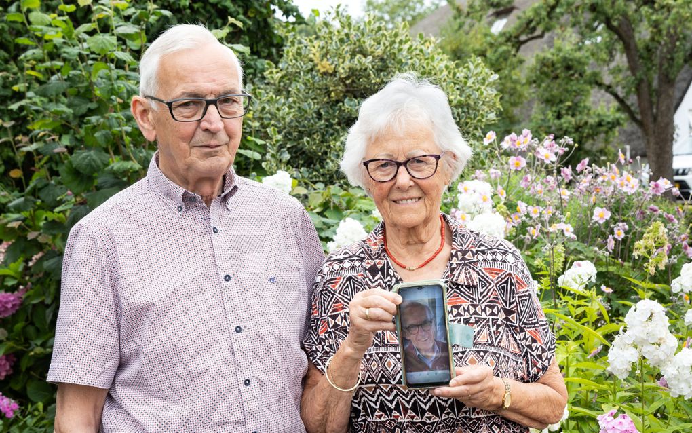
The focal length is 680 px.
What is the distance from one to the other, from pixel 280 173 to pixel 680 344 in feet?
7.26

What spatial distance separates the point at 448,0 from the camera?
717 inches

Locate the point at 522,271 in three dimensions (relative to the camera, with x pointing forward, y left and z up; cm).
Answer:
(225, -58, -18)

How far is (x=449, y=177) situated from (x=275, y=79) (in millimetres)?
4201

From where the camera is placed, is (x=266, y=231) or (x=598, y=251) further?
(x=598, y=251)

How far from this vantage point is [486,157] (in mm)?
6660

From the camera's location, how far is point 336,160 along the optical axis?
5.66m

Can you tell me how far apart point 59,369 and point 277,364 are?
0.65 metres

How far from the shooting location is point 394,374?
2164 millimetres

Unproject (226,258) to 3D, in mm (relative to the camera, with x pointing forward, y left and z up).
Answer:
(2205, 389, -136)

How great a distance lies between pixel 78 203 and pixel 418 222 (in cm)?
210

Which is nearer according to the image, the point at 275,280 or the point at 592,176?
the point at 275,280

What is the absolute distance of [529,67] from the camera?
17.9m

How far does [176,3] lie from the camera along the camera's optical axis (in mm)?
6133

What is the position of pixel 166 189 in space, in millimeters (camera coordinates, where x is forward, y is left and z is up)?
(2229, 589, 88)

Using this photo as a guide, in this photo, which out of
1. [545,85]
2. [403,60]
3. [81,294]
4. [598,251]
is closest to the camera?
[81,294]

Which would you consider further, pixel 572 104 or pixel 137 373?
pixel 572 104

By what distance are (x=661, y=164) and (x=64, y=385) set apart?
58.3ft

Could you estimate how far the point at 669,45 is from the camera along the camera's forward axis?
691 inches

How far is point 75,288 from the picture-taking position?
2.02 metres

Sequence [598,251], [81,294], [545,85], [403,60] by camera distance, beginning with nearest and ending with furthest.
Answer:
1. [81,294]
2. [598,251]
3. [403,60]
4. [545,85]

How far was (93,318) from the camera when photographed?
202cm

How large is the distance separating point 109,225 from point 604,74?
23.6 meters
